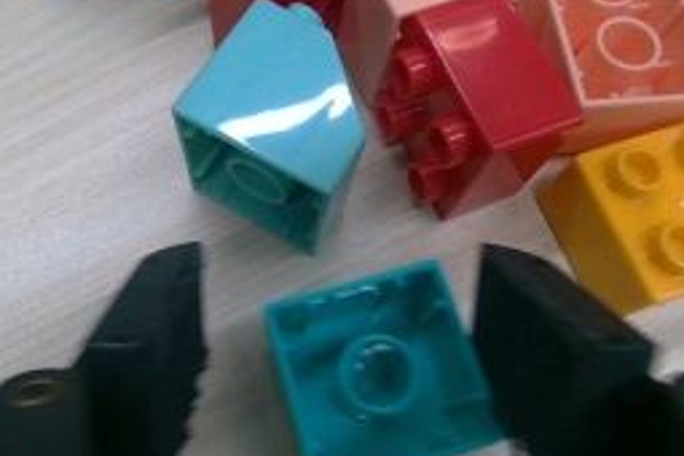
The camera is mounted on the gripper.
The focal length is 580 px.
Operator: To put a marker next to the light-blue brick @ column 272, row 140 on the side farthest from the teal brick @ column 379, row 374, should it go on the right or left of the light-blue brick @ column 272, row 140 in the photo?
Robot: left
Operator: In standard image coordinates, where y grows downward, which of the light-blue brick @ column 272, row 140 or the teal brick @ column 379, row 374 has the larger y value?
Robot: the teal brick
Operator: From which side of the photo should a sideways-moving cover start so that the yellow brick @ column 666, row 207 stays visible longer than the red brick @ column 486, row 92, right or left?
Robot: left
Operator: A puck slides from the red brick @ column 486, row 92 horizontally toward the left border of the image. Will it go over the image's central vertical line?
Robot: yes
